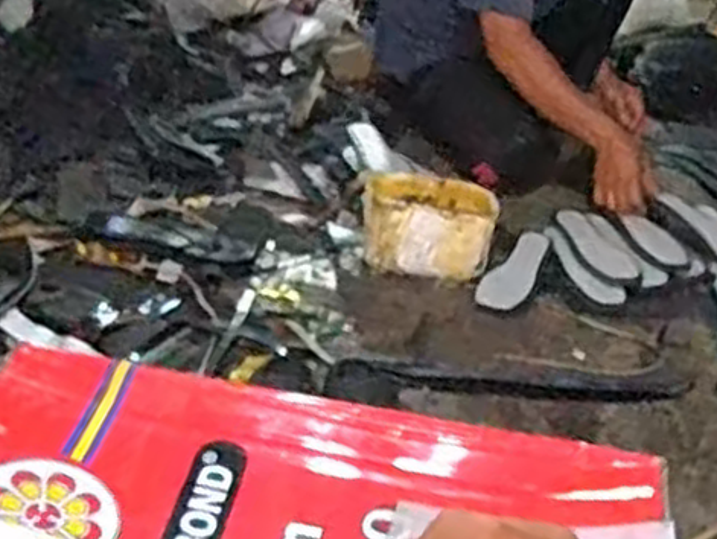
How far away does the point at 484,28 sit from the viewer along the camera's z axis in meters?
1.82

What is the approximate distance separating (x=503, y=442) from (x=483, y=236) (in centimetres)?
104.1

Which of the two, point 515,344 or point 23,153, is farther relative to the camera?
point 23,153

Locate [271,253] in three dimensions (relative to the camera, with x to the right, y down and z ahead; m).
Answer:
(-0.132, -0.024, 1.569)

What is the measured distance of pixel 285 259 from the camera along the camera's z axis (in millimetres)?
1564

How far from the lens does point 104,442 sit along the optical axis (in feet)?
1.67

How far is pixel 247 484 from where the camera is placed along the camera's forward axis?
50.1 centimetres

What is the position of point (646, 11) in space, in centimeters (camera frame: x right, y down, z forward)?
(74.3, -66.5, 261.9)

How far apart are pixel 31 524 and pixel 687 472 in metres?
1.01

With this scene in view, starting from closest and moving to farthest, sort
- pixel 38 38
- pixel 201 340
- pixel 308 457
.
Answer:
pixel 308 457
pixel 201 340
pixel 38 38

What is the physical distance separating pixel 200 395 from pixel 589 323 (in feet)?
3.59

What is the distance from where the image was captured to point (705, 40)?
2.59 metres

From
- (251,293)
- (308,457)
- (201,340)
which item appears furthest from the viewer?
(251,293)

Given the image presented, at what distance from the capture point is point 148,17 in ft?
6.47

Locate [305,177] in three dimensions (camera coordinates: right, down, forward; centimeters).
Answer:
(-9.1, -15.8, 177.0)

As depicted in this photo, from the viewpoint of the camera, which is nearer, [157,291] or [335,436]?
[335,436]

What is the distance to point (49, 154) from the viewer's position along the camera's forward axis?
5.630 ft

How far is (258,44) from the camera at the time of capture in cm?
226.2

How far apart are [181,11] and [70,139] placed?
68.0cm

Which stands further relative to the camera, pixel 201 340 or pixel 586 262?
pixel 586 262

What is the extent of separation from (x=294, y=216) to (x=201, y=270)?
223 millimetres

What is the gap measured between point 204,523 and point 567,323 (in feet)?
3.69

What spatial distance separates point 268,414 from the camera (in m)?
0.54
